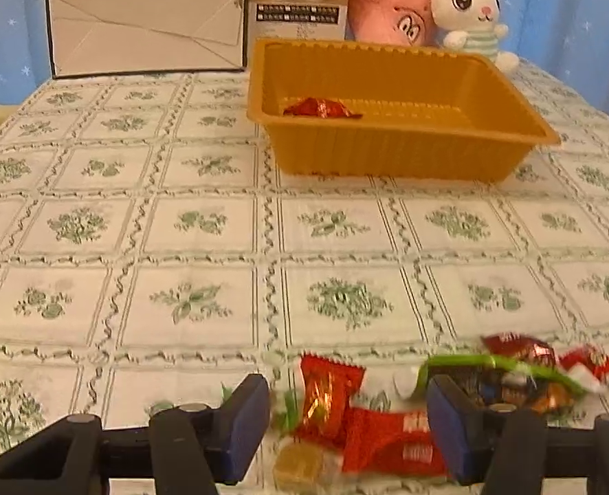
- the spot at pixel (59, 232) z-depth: 36.7 cm.
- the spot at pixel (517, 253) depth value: 37.4 cm.
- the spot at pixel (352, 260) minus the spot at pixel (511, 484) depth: 29.2 cm.
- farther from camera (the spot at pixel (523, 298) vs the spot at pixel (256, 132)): The spot at pixel (256, 132).
